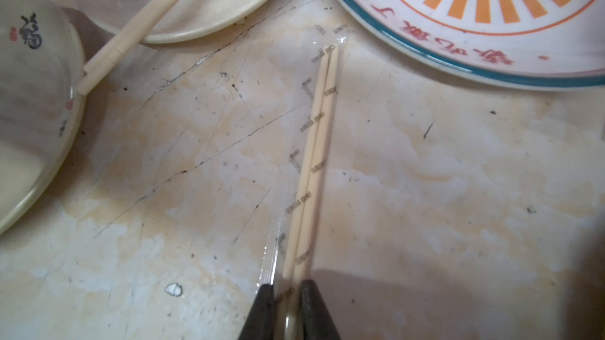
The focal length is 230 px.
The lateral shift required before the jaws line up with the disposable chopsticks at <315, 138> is 15 mm right.
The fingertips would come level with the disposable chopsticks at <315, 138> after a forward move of 50 mm.
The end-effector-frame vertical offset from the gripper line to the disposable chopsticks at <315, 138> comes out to 50 mm up.
